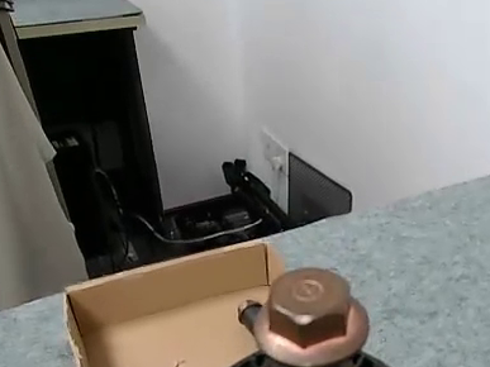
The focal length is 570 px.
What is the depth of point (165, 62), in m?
1.597
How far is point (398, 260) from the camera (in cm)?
51.4
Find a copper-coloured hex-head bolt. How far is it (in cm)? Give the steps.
Location: (310, 324)
Edges: (257, 317), (367, 317)
Size in pixels = 367 - 257 = 110 px
Actual size ~ 2.4 cm
Depth = focal length * actual size / size in pixels = 570 * 2.4 / 110 = 12.4 cm
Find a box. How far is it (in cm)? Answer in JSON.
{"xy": [156, 330], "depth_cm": 43.9}
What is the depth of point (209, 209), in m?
1.812
